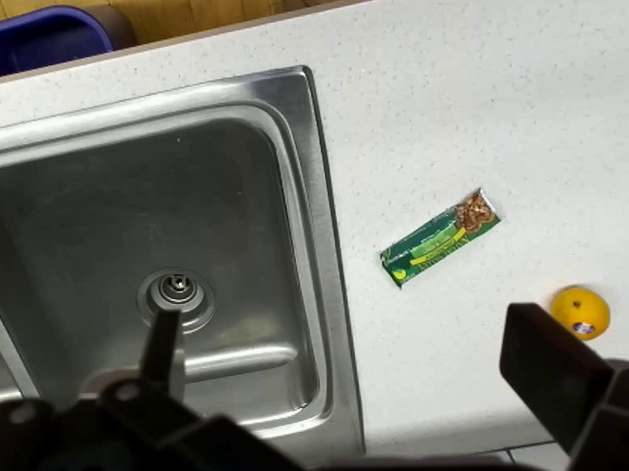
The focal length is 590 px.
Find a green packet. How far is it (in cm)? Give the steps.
Location: (470, 218)
Endpoints: (387, 272), (490, 204)
Size in the image = √((490 − 387)² + (272 − 204)²) = 123 px
Actual size ≈ 13.0 cm
Depth = focal length × actual size / size in the image = 590 × 13.0 / 123 = 62.4 cm
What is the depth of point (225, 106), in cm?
57.8
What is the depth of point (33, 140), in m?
0.593
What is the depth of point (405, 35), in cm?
54.7
